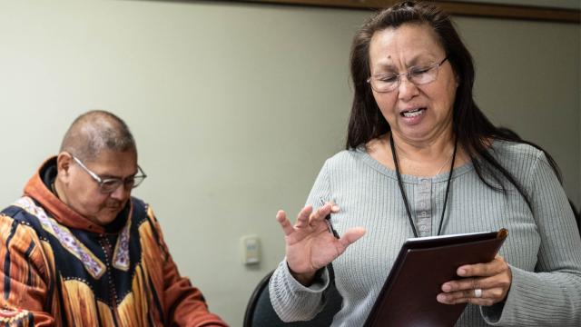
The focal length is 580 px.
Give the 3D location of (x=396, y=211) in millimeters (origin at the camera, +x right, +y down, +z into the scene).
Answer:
(244, 110, 1345)

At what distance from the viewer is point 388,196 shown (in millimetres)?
1368

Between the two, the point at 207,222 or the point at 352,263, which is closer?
the point at 352,263

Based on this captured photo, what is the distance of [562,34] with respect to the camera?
10.3 ft

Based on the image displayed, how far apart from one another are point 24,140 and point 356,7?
150 cm

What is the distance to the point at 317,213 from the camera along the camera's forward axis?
3.81 feet

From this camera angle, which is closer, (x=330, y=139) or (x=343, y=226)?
(x=343, y=226)

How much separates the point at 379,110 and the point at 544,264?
1.76 ft

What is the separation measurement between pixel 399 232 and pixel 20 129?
1485 millimetres

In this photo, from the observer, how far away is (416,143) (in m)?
1.41

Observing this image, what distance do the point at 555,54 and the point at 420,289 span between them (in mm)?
2459

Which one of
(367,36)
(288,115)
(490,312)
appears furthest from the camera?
(288,115)

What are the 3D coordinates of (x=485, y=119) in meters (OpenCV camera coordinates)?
(0.49, -0.11, 1.45)

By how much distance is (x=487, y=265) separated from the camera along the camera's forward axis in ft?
3.64

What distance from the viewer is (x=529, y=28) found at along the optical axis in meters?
3.06

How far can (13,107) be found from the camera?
209 cm

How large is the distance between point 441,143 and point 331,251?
0.42 m

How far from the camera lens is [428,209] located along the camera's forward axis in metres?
1.32

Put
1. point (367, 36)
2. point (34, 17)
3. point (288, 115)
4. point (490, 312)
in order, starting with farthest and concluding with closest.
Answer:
point (288, 115)
point (34, 17)
point (367, 36)
point (490, 312)

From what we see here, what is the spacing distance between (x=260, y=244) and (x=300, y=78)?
2.45ft

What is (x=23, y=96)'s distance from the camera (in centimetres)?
210

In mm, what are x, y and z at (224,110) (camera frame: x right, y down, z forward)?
(-274, -221, 2418)
